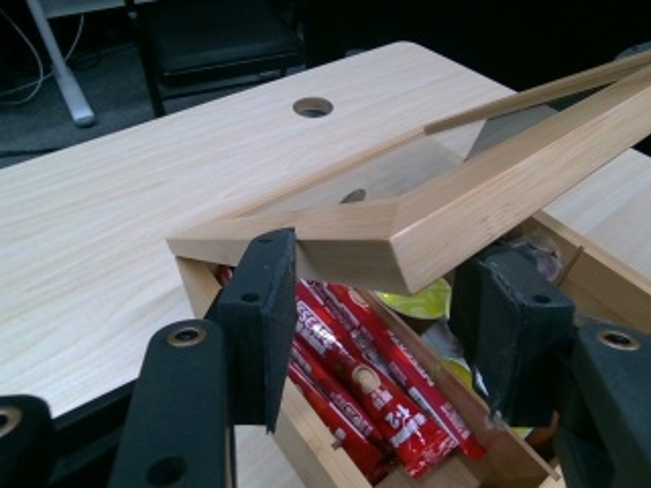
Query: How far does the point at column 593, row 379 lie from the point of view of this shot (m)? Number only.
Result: 0.060
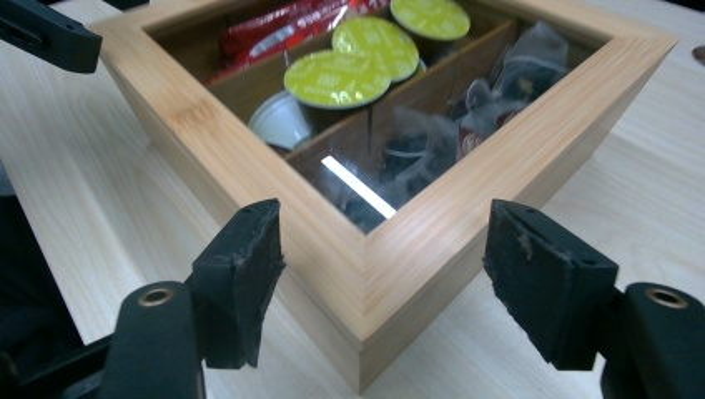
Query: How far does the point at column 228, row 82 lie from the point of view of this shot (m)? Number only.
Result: 0.192
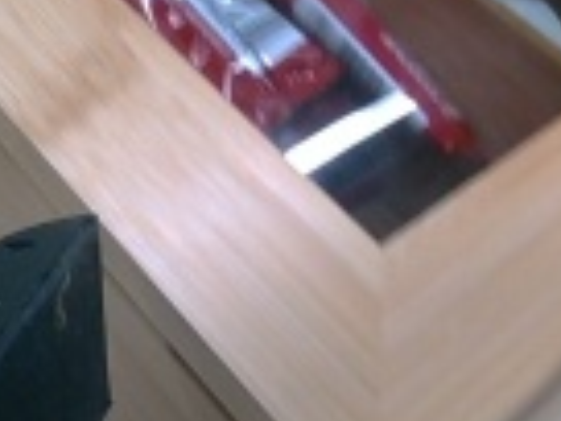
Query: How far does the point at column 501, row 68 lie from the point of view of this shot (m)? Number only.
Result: 0.150
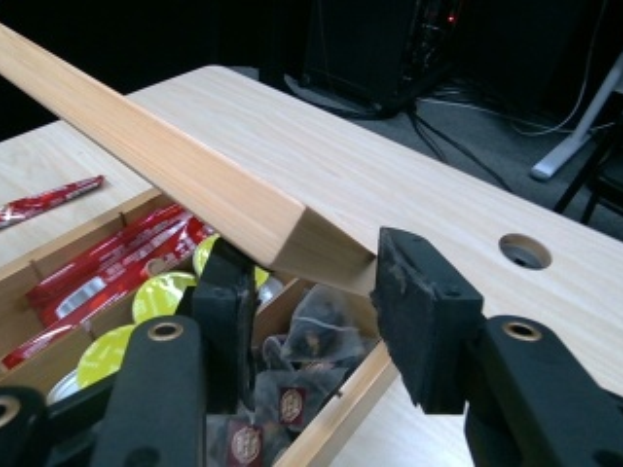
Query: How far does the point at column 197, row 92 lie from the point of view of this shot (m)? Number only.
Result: 0.626
